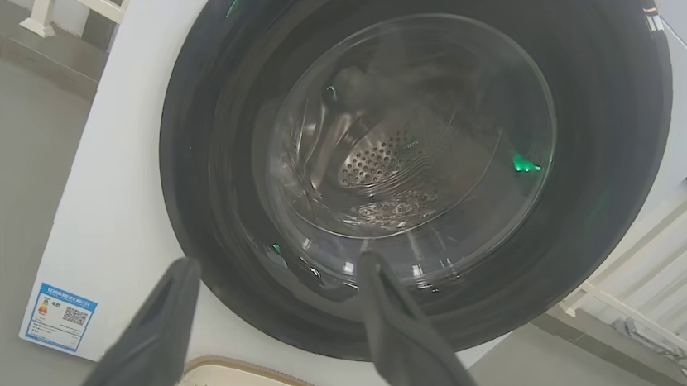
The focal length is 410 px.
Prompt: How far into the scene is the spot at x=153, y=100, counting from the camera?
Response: Around 34 centimetres.

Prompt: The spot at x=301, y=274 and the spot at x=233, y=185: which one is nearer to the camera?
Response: The spot at x=233, y=185 sits closer.

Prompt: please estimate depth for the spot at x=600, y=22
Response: Its depth is about 34 centimetres.

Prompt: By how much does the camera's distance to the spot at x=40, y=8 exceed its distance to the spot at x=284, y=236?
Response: About 45 centimetres.

